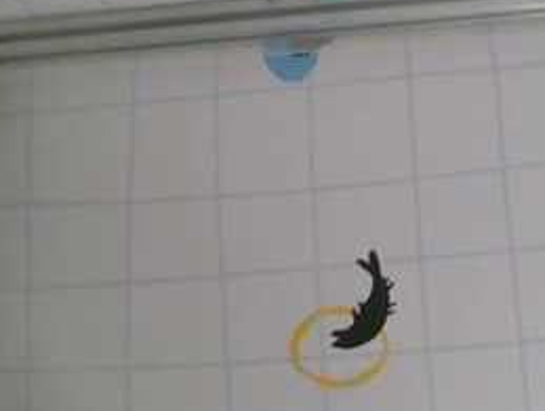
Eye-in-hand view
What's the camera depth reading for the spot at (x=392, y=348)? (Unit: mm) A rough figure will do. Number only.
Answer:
684
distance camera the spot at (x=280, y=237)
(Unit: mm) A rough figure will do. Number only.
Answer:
711
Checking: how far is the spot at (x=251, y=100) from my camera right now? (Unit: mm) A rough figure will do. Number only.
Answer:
736
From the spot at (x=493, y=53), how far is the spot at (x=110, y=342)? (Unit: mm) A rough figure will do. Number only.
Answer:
415
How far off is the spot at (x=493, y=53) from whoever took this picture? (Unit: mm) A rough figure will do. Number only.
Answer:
720
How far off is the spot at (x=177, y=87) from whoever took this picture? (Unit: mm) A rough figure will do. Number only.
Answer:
745
